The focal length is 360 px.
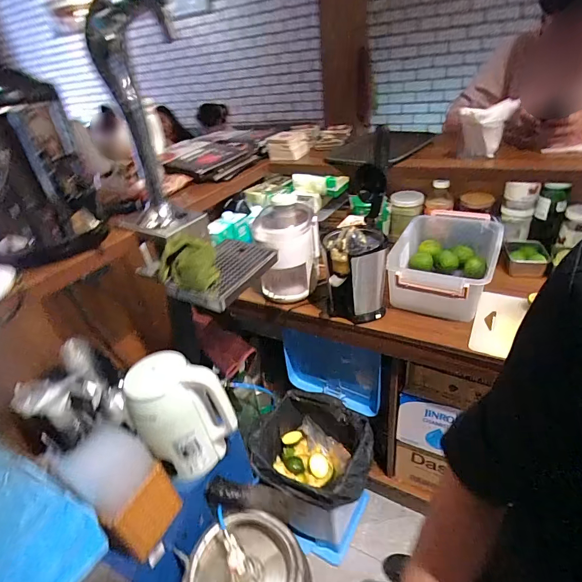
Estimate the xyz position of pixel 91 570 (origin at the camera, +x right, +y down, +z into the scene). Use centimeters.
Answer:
(-30.6, 42.9, 55.8)

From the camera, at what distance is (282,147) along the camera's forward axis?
119.0 cm

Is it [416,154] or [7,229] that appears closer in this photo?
[7,229]

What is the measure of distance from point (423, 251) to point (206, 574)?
3.202 feet

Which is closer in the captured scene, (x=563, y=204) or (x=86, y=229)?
(x=86, y=229)

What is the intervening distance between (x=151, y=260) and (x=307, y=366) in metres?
0.655

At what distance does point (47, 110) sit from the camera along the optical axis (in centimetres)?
66.2

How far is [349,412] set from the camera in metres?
1.233

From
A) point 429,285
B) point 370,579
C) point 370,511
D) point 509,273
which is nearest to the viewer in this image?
point 429,285

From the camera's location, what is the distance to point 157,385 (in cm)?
72.4

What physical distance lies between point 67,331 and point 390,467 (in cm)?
110.8

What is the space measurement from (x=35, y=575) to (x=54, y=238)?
0.573 metres

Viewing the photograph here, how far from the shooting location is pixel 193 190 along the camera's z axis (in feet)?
3.346

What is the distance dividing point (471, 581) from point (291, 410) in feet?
3.183

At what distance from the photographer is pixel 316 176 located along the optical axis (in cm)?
116.2

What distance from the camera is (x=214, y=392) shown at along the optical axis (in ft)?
2.451

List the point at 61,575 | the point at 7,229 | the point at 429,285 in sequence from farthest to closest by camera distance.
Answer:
the point at 429,285
the point at 7,229
the point at 61,575

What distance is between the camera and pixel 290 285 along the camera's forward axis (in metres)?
1.079

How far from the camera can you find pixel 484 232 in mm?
1067

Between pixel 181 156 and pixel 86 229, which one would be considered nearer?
pixel 86 229

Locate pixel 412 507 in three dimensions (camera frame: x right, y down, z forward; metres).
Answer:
(0.420, 0.747, 1.242)

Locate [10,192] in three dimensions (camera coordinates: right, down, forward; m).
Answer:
(-0.523, -0.183, 0.684)

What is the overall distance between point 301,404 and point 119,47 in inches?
42.80
